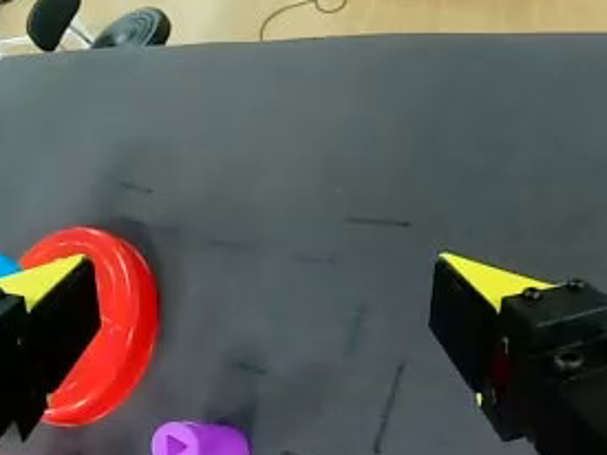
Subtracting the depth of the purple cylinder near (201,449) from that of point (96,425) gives 0.078 meters.
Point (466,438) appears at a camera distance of 0.224 meters.
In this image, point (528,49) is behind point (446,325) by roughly 0.212 meters.
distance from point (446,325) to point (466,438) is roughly 0.158 meters
